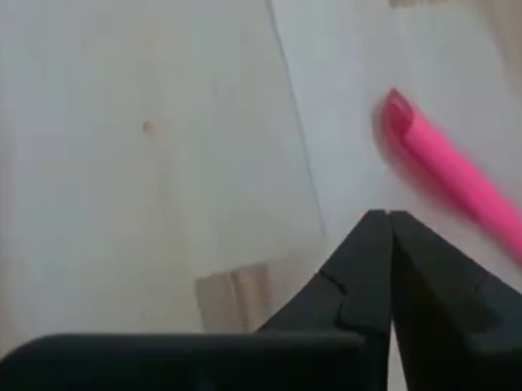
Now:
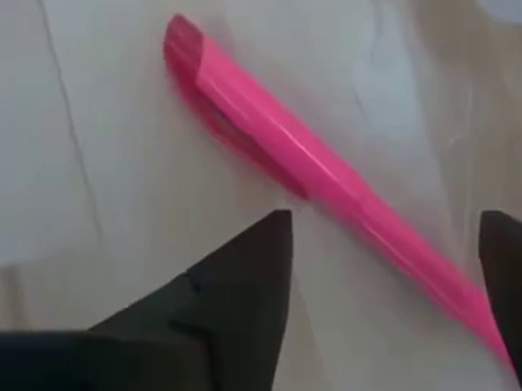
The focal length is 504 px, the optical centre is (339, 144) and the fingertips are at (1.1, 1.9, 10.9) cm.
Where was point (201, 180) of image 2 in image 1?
[397, 206]
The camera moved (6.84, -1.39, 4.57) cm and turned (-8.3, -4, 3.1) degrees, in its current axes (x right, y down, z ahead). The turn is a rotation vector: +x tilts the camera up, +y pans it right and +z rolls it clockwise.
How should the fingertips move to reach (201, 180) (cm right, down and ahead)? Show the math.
Same point in image 1: (397, 206)
Lens distortion: small
With the camera's turn undone = (397, 206) rotated by (8.3, 4, -3.1) degrees = (434, 129)
Shift in x = 434 - 201 = 233 px
Pixels from centre = 434 - 339 = 95 px
Depth = (focal length * move right - pixels from centre * move ahead) / shift = (504 * 6.84 - 95 * 4.57) / 233 = (3447.36 - 434.15) / 233 = 3013.21 / 233 = 12.9 cm
Right of the camera = (x - centre x) * depth / focal length = (201 - 339) * 12.9 / 504 = -3.5 cm
Down from the camera = (y - centre y) * depth / focal length = (180 - 144) * 12.9 / 504 = 0.9 cm
From the fingertips = (right, down, depth) - fingertips = (-3.5, 0.9, 12.9) - (1.1, 1.9, 10.9) = (-4.6, -1.0, 2.0) cm
Between the fingers? no
